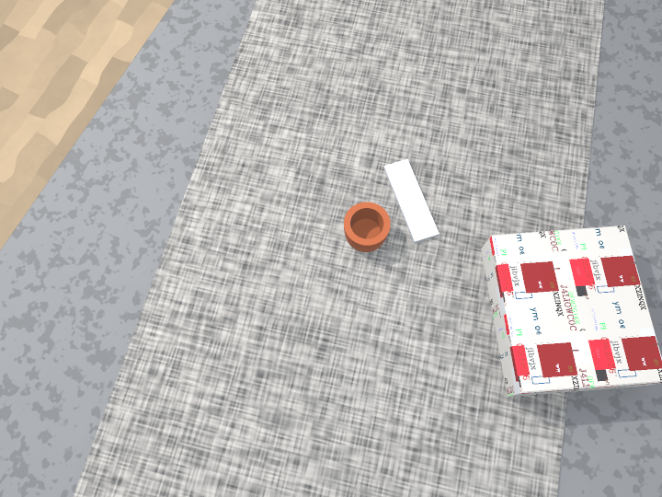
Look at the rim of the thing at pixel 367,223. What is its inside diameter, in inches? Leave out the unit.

1

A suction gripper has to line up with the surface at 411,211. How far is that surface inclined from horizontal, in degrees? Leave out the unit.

0

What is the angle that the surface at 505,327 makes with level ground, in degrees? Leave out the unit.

88

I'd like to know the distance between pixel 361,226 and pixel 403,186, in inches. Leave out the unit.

2

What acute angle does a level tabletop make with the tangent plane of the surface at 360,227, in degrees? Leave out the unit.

0

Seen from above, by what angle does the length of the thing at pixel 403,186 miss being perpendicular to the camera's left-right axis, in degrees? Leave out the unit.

17

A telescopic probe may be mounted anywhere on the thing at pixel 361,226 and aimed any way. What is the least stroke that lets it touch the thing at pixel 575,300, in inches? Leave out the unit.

3

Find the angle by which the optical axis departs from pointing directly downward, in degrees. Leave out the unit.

20

